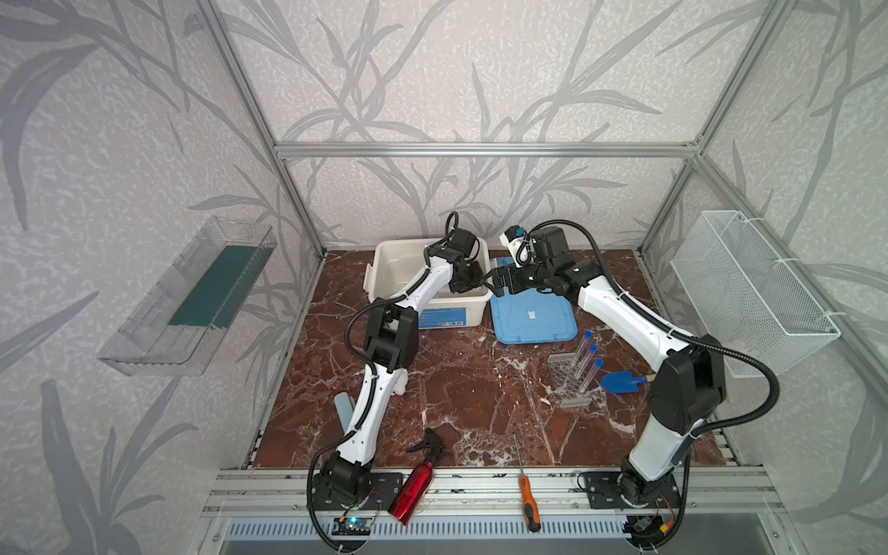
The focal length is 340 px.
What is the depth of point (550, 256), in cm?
67.4
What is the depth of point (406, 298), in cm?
66.8
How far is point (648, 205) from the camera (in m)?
1.15
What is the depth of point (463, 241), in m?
0.87
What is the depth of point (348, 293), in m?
1.12
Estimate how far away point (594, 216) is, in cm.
119.1
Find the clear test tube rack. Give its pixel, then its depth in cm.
(564, 384), 91.5 cm
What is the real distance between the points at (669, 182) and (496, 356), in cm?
77.2
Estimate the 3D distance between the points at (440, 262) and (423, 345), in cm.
32.3
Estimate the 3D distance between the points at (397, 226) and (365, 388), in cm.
68.0
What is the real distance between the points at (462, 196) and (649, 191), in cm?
60.8
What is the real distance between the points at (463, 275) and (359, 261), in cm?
47.6
